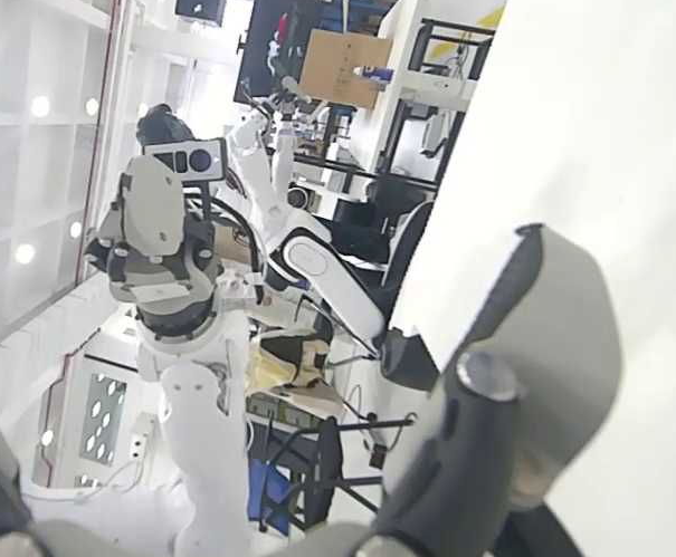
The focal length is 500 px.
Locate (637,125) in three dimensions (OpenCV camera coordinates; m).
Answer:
(0.165, -0.090, 0.314)

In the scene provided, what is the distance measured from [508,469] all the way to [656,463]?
221mm

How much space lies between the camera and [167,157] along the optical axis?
349mm

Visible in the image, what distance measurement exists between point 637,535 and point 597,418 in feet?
0.713

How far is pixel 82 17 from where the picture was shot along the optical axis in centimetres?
384.1

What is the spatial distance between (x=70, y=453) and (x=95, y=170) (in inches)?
114.52

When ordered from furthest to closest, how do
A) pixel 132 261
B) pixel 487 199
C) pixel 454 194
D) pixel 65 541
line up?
pixel 454 194
pixel 487 199
pixel 132 261
pixel 65 541

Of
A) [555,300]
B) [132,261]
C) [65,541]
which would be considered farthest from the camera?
[132,261]

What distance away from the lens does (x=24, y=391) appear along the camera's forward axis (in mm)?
4226

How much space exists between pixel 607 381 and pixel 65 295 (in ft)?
17.975

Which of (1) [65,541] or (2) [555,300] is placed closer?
(1) [65,541]

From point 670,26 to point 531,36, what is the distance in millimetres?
208

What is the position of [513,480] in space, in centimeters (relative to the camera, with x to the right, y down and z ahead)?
(2.5, 3.0, 8.6)

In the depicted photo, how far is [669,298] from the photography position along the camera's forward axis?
0.269 meters

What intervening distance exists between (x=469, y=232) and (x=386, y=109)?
1243 millimetres

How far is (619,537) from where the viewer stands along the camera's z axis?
27.4 cm

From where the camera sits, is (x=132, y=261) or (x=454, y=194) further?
(x=454, y=194)

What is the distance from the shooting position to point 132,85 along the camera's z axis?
486.3cm

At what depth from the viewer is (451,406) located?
81mm

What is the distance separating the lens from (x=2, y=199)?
141.89 inches

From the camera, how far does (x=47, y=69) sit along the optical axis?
371.0 centimetres

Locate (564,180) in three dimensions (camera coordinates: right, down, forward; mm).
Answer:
(152, -72, 378)

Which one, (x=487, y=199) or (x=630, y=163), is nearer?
(x=630, y=163)
